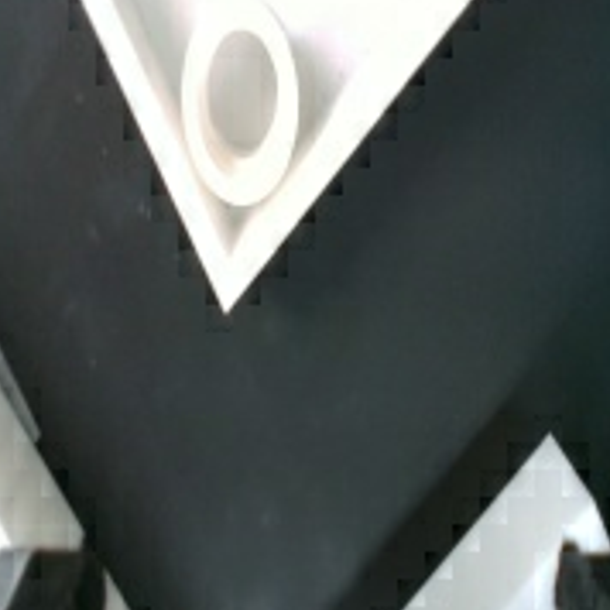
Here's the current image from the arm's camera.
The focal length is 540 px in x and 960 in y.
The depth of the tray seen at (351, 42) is 177 mm.
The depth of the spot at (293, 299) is 191 mm.
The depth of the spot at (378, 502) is 207 mm.
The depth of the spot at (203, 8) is 173 mm.
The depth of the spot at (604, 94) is 188 mm.
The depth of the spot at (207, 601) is 209 mm.
